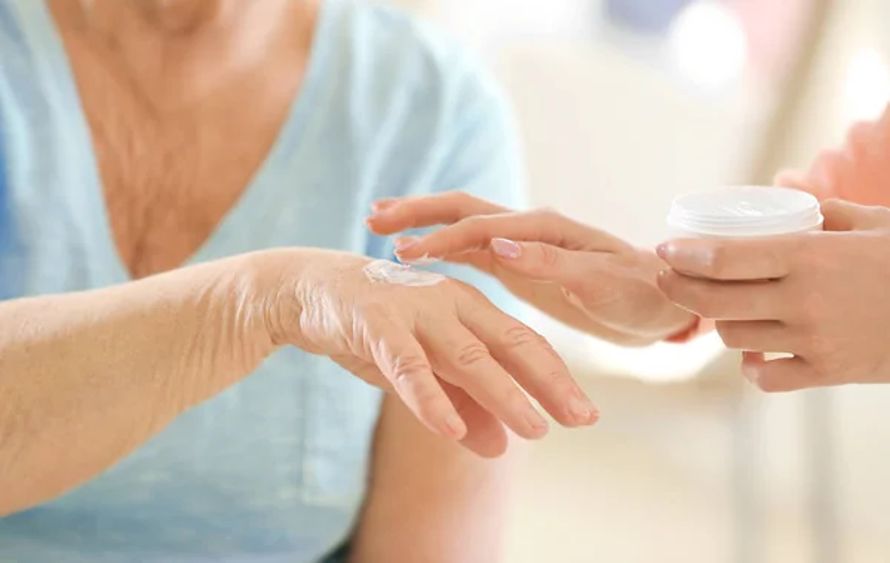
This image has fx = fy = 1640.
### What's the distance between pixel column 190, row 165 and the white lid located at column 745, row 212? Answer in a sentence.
distance from pixel column 190, row 165 to the white lid located at column 745, row 212 is roughly 16.0 inches

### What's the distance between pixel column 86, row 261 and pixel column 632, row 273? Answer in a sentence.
distance from pixel column 86, row 261 to pixel column 632, row 273 is roughly 12.9 inches

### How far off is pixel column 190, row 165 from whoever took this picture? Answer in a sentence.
The camera sees pixel column 190, row 165 at a depth of 40.5 inches.

